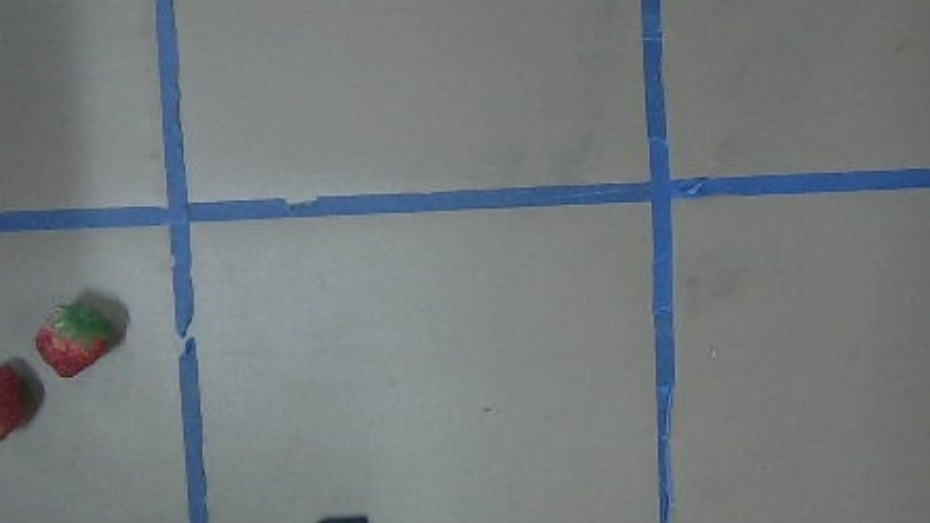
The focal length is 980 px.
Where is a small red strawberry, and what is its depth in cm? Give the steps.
Pixel: (76, 336)
Edge pixels: (50, 314), (96, 360)
Apparent size = sqrt((96 - 50)**2 + (360 - 314)**2) = 65 px
True size ~ 3.1 cm
Distance from the camera = focal length * true size / apparent size = 980 * 3.1 / 65 = 46.7 cm
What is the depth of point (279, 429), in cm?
50.1
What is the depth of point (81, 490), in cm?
50.1
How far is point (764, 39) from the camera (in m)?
0.49
